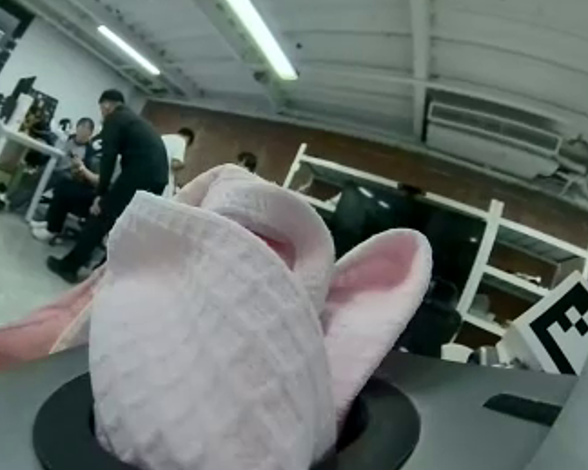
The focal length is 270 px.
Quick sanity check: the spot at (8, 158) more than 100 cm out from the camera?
Yes.
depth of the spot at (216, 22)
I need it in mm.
2323 mm, roughly.
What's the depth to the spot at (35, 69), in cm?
About 254.7 cm from the camera.
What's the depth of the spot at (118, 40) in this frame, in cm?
Its depth is about 285.7 cm.
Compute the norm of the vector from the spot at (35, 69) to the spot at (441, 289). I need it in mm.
5767 mm or so.
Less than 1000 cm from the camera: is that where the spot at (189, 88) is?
Yes.
